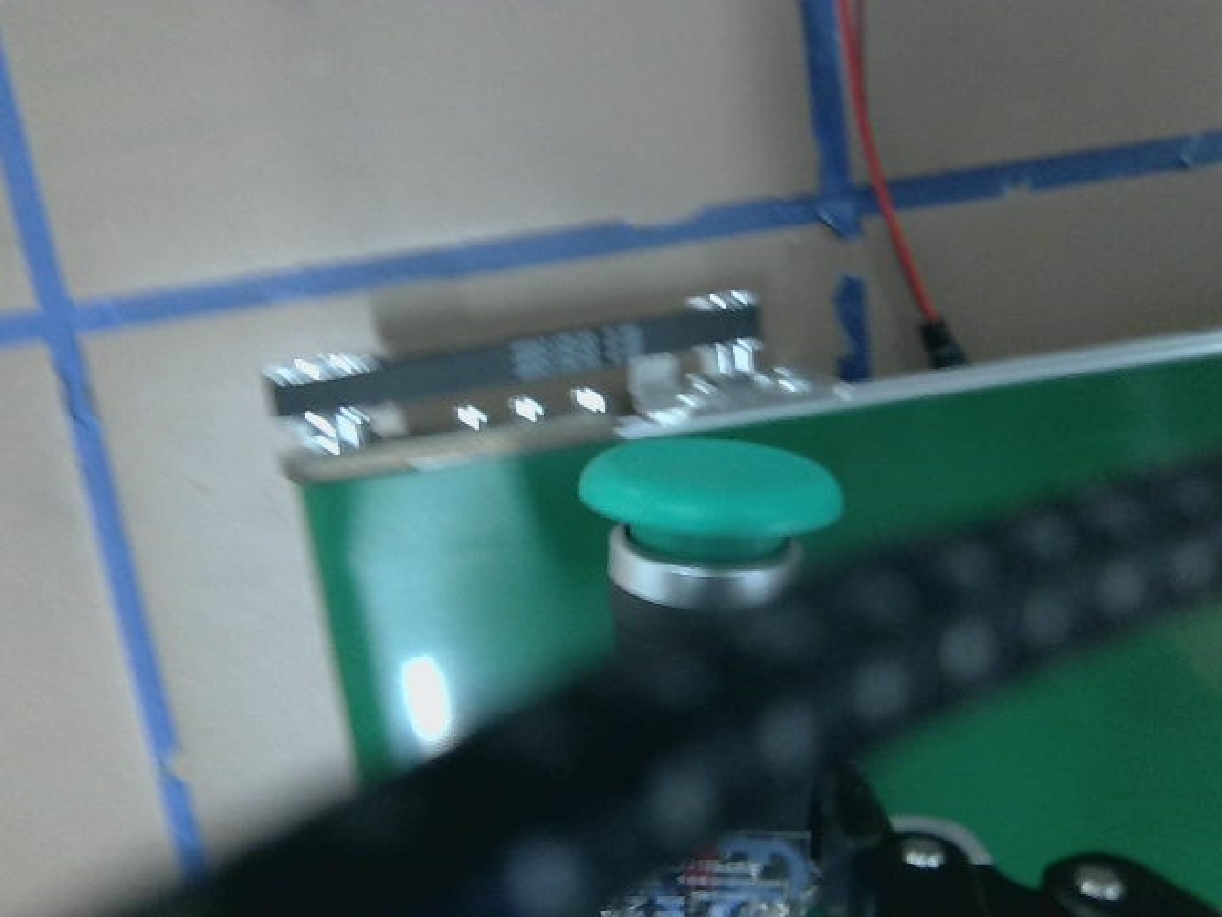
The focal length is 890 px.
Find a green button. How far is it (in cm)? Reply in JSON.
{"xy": [722, 501], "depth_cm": 13.5}
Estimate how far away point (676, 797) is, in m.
0.113
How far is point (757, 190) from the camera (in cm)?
26.4
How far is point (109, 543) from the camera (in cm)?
28.6
